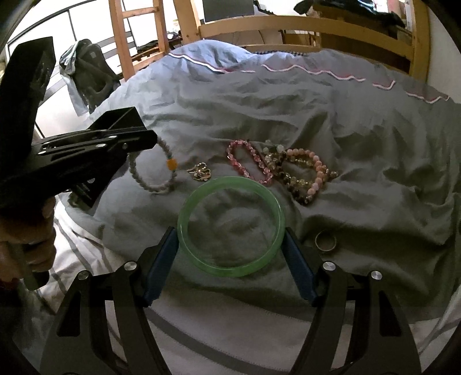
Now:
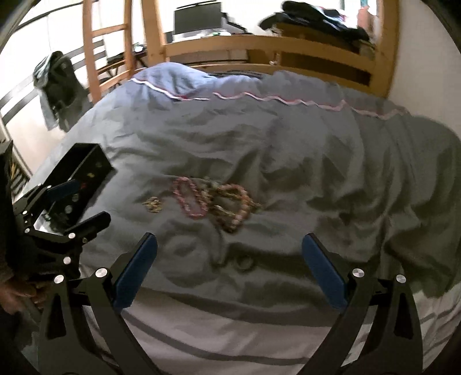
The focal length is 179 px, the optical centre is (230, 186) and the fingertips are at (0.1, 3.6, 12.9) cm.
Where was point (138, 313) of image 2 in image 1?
[174, 318]
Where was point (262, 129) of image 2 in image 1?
[323, 94]
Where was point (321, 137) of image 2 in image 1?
[384, 109]
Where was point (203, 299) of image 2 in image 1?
[282, 296]
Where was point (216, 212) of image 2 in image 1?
[284, 180]
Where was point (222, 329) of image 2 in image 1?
[296, 337]
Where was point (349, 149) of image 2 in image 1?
[411, 124]
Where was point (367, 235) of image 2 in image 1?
[442, 214]
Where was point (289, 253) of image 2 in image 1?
[382, 229]
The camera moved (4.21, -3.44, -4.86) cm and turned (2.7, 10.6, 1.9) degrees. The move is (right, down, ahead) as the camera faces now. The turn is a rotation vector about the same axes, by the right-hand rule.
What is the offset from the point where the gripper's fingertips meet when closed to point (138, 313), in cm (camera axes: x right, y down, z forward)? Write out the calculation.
Match in image 1: (174, 318)
Lens distortion: too large to triangulate
Depth: about 13.8 cm
Right of the camera: about -10.0 cm
Down from the camera: about 13.9 cm
From the fingertips = (right, down, depth) - fingertips = (-10.0, 13.9, 13.8) - (0.1, 3.6, 12.9) = (-10.1, 10.3, 0.9) cm
Is that point where the fingertips would close? no
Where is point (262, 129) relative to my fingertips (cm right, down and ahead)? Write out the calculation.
Match in image 1: (323, 94)
Lens distortion: too large to triangulate
Depth: about 30.7 cm
Right of the camera: about 5.7 cm
Down from the camera: about -10.3 cm
From the fingertips = (right, down, depth) - fingertips = (5.7, -10.3, 30.7) - (0.1, 3.6, 12.9) = (5.6, -13.9, 17.8) cm
Is that point where the fingertips would close? no
